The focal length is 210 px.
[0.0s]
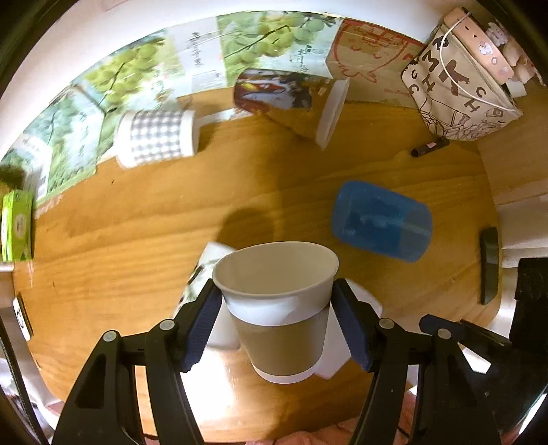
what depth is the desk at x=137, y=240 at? 21.7 cm from the camera.
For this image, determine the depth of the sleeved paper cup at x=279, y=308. Looks like 8.8 cm.
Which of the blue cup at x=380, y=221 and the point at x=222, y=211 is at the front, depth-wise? The blue cup at x=380, y=221, by the look of it.
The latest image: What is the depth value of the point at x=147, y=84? Looks like 21.6 cm.
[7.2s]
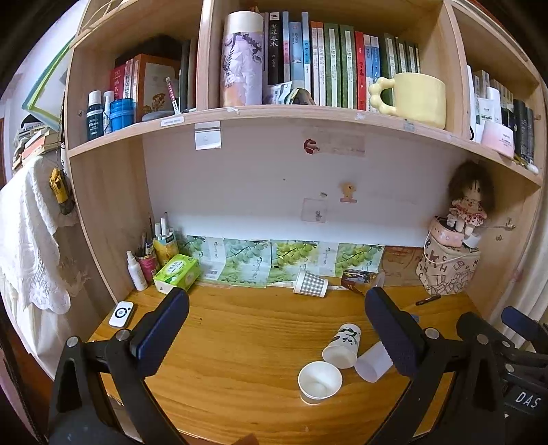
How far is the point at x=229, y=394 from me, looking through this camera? Maybe 30.9 cm.
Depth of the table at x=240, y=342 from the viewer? Somewhere near 43.4 cm.
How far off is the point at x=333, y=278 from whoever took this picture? The point at x=333, y=278 sits about 65.1 cm away.
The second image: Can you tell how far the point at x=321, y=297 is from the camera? I'd estimate 57.1 cm.
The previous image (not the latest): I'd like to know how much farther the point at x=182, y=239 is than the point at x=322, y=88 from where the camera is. Looks like 5.7 cm.
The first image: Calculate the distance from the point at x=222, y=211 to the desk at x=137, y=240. Close to 11.4 cm.
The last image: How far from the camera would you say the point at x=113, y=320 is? Around 41.5 cm.
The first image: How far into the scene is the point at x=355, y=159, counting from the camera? Roughly 24.6 cm from the viewpoint.
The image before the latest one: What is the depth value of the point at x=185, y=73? 22.5 cm.
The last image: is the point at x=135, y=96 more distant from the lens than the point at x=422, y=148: no
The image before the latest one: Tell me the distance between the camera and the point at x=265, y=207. The point at x=265, y=207 sits about 23.1 cm away.
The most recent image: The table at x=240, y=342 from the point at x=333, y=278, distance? They're about 36.3 cm apart.
